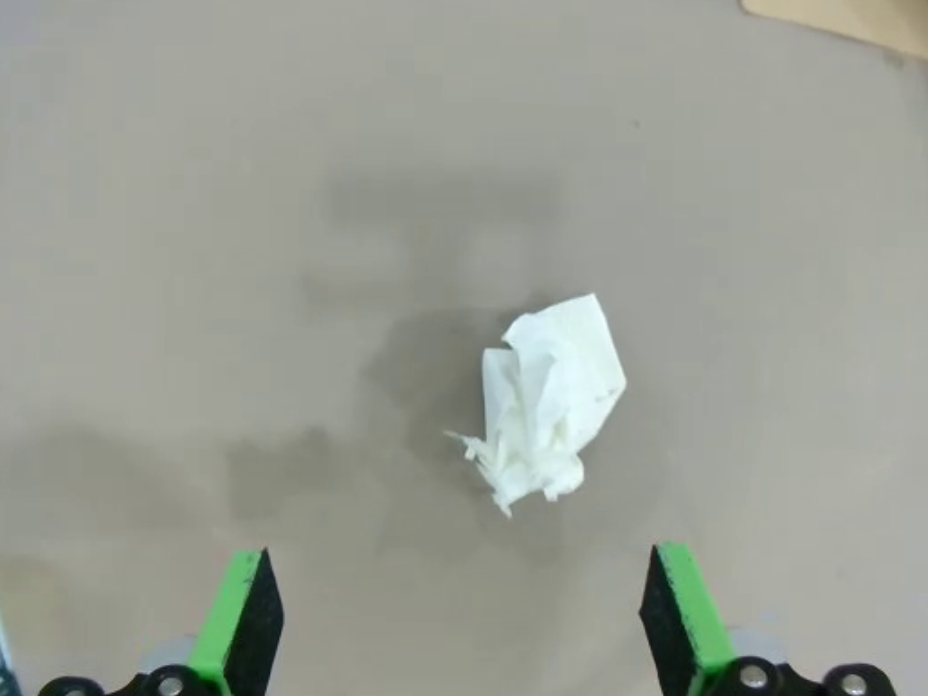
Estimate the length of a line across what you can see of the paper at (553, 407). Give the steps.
True size ≈ 4.2 cm
Endpoints: (483, 375), (598, 428)
Apparent size = sqrt((598 - 483)^2 + (428 - 375)^2) = 127 px
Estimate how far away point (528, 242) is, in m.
0.22
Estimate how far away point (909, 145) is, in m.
0.23
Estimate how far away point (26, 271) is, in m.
0.21
